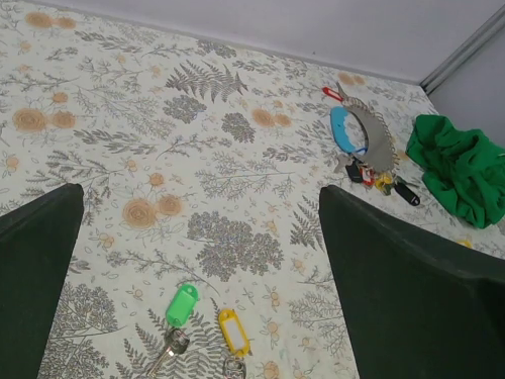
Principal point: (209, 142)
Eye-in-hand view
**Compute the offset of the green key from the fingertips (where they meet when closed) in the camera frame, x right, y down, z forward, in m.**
(-0.022, 0.150, 0.267)

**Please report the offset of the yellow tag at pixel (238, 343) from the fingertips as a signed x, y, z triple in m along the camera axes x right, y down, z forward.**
(0.035, 0.191, 0.258)

